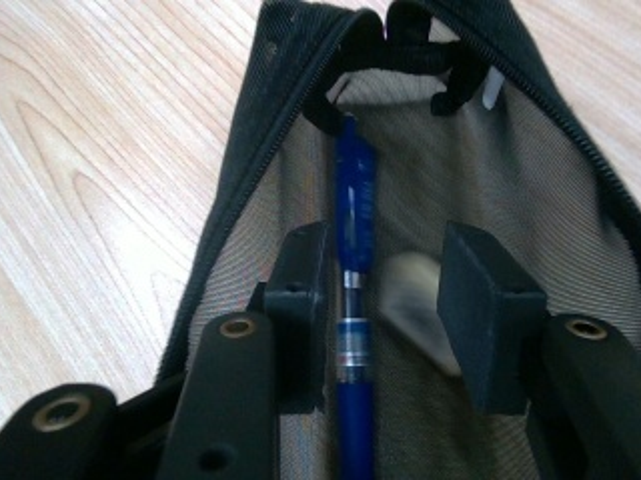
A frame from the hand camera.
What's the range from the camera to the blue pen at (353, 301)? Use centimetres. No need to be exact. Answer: Somewhere near 15 cm.
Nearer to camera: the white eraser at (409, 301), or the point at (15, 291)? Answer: The white eraser at (409, 301), by the look of it.
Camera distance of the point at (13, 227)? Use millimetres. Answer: Its depth is about 188 mm.
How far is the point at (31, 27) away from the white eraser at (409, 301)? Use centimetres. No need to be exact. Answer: roughly 22 cm
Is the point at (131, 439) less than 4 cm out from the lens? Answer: no
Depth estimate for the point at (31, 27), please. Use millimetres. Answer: I'd say 212 mm.
